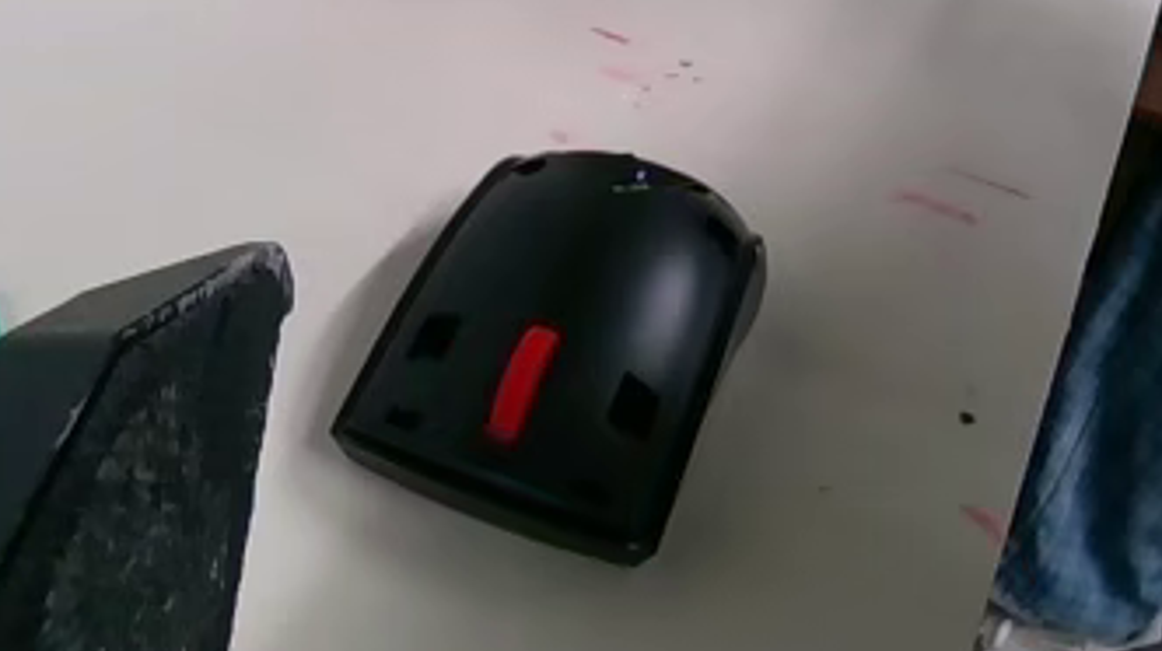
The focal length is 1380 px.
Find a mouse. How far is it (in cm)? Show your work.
Location: (533, 390)
Edges: (413, 277), (707, 398)
Span in pixels = sqrt((707 - 413)^2 + (398 - 277)^2) = 318 px
Real span ≈ 5.6 cm
Distance = focal length * real span / span in pixels = 1380 * 5.6 / 318 = 24.3 cm
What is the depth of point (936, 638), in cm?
22.7
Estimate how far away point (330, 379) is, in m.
0.25
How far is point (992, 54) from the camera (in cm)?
39.7
